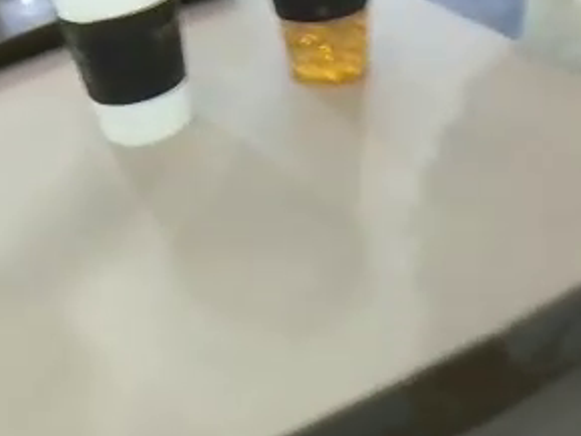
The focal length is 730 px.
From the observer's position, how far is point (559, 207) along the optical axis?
14.32 inches

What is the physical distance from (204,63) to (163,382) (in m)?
0.317

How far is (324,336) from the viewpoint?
309 millimetres

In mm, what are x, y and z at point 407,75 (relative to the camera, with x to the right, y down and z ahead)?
(81, -100, 497)

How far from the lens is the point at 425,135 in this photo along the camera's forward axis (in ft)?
1.421

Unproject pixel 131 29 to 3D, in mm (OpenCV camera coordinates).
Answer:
(-91, -112, 410)

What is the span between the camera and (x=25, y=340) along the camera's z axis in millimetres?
325

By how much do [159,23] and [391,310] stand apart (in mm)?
222

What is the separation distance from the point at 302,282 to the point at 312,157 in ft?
0.350

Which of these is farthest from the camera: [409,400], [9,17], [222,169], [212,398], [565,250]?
[9,17]

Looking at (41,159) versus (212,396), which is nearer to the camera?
(212,396)

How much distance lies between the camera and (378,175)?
1.324ft

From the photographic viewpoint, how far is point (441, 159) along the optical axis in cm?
40.9

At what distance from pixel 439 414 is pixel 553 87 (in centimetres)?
29.7

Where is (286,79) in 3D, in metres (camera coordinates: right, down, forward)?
(-0.002, -0.099, 0.511)

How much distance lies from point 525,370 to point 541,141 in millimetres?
192

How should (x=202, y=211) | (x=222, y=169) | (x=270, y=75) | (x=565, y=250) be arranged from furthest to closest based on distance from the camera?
(x=270, y=75)
(x=222, y=169)
(x=202, y=211)
(x=565, y=250)

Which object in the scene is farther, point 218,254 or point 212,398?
point 218,254

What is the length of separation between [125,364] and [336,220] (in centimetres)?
13.2

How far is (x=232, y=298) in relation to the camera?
0.334 meters

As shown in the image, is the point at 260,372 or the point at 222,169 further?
the point at 222,169

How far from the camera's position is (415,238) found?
35.6 centimetres

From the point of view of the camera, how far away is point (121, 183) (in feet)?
1.394
